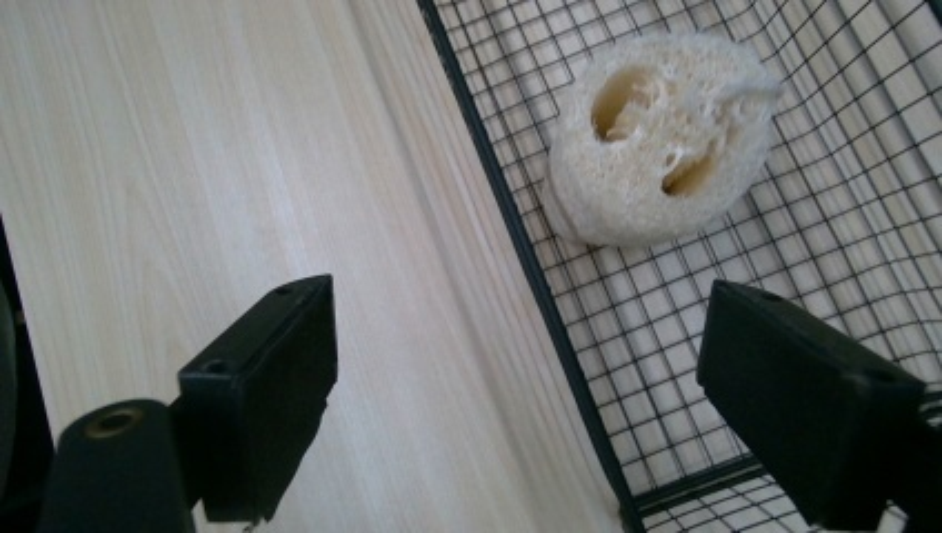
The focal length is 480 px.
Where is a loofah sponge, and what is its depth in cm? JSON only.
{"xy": [663, 141], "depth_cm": 14.5}
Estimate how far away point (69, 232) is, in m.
0.246
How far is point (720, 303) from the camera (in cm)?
9.1
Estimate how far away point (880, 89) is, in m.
0.216
